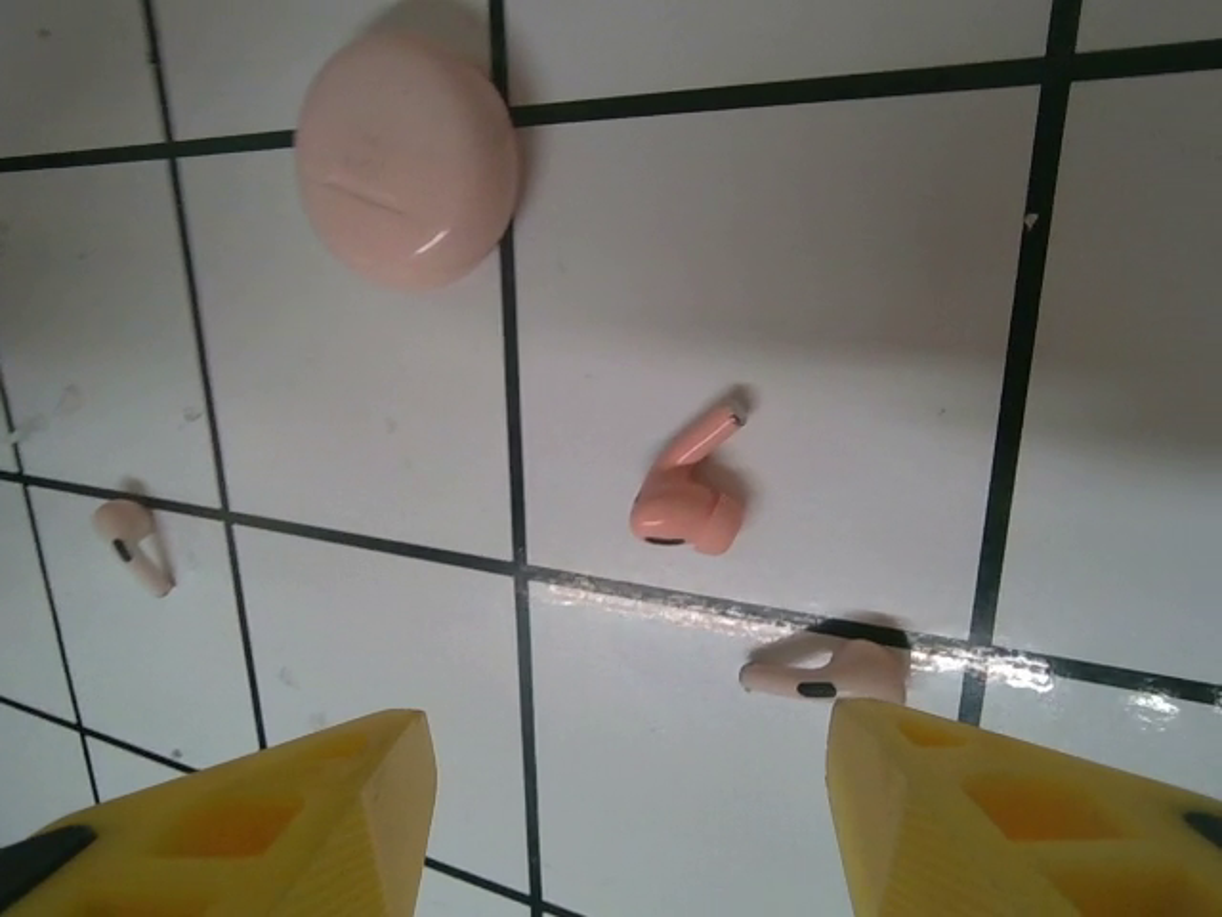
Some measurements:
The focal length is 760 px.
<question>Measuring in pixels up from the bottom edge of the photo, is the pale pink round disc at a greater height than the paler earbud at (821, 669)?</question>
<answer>yes</answer>
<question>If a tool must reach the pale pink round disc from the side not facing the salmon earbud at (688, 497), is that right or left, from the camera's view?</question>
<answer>left</answer>
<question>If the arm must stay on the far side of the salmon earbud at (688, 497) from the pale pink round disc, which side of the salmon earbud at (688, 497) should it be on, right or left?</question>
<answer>right</answer>
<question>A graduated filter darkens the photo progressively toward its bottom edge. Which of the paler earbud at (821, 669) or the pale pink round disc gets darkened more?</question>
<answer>the paler earbud</answer>
